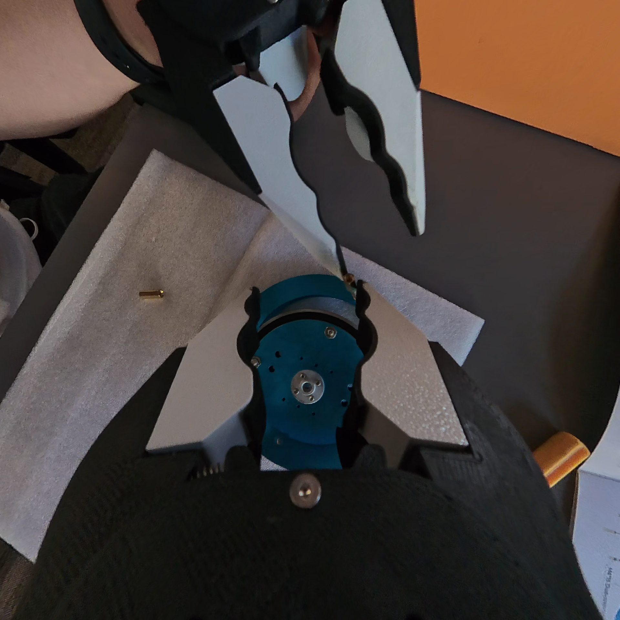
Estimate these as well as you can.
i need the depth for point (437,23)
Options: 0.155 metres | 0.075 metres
0.155 metres
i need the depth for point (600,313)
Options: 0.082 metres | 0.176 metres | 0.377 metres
0.176 metres
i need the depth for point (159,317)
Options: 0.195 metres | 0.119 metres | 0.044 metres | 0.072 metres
0.195 metres
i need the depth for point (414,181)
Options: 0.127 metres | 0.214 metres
0.127 metres
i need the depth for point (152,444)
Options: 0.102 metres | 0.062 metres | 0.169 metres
0.062 metres
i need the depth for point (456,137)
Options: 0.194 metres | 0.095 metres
0.194 metres
